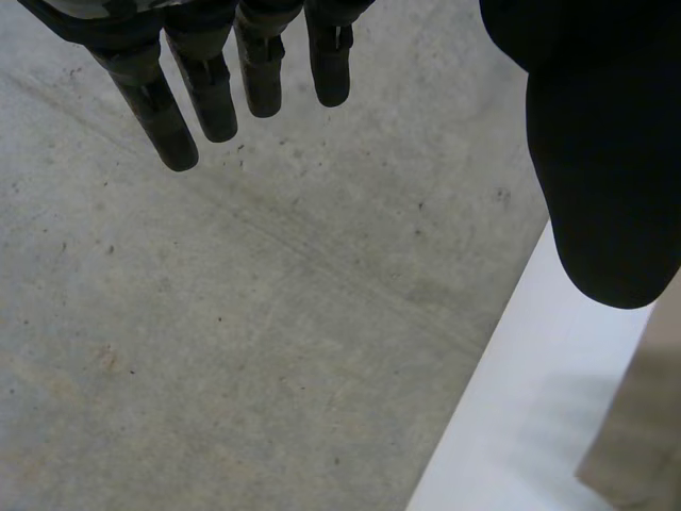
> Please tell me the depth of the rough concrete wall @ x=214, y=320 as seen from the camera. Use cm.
53.4 cm
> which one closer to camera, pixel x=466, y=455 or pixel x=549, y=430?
pixel x=549, y=430
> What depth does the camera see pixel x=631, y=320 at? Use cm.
30.2 cm
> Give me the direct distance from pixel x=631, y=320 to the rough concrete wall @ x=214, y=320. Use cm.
44.2 cm
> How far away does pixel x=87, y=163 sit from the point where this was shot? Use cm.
56.2 cm
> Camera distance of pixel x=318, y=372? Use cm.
53.2 cm
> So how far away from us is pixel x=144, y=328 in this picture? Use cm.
52.6 cm
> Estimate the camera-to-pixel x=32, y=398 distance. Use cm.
50.2 cm
